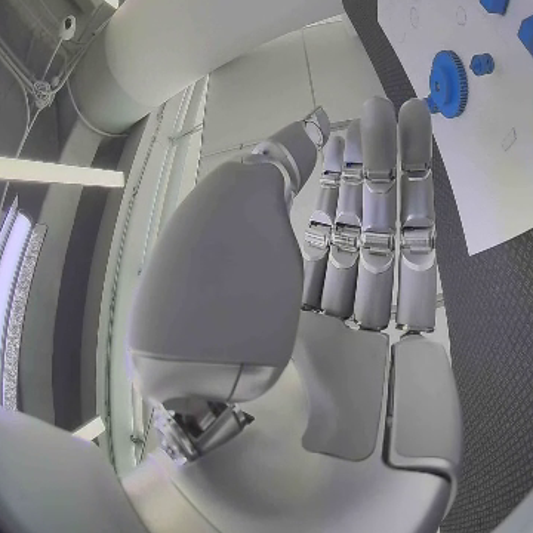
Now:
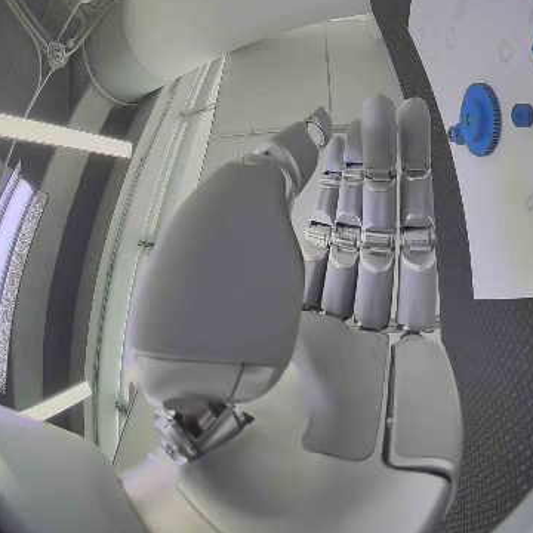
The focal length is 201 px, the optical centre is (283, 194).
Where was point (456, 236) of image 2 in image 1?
[444, 199]
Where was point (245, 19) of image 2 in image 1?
[224, 37]
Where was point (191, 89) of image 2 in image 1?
[178, 112]
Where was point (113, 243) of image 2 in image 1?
[113, 274]
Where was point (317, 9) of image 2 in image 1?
[293, 18]
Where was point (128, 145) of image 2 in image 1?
[120, 175]
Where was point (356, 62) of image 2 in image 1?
[335, 63]
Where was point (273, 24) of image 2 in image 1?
[252, 38]
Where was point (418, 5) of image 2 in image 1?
out of view
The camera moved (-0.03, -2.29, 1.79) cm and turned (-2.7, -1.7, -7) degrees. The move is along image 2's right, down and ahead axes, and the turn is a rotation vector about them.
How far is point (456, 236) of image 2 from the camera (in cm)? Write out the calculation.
In image 1: (444, 199)
Lens distortion: too large to triangulate
Estimated depth ≈ 22.4 cm
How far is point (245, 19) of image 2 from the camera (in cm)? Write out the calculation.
In image 1: (224, 37)
Lens distortion: too large to triangulate
Estimated depth ≈ 107.5 cm
